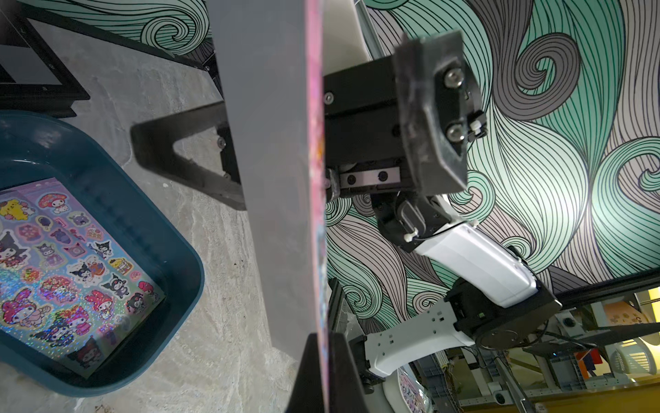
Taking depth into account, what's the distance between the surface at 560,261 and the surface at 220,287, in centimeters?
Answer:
About 86.8 centimeters
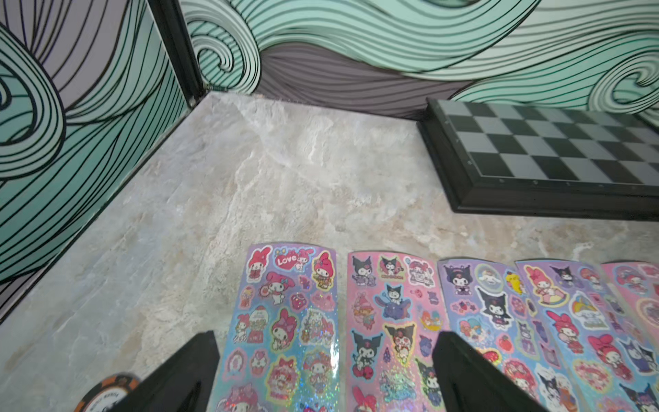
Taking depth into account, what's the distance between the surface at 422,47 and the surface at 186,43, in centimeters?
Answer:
About 38.1 centimeters
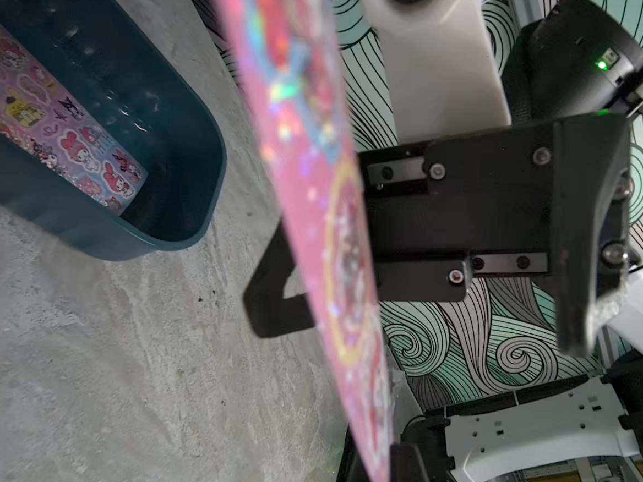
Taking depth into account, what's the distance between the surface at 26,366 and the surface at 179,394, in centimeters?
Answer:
About 11.0 centimeters
